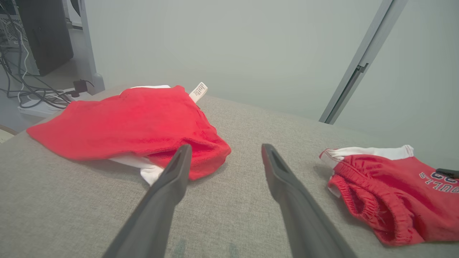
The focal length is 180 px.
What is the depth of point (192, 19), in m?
0.576
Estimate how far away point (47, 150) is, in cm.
21.0
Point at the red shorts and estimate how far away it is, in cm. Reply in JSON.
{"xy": [390, 193], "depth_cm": 18.5}
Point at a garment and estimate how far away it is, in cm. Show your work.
Position in the image: (125, 121)
Edges: (45, 147), (214, 127)
Size in pixels = √((214 − 45)² + (147 − 127)²) = 170 px
True size ≈ 21.5 cm
Depth = focal length × true size / size in pixels = 180 × 21.5 / 170 = 22.8 cm
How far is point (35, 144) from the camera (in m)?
0.214
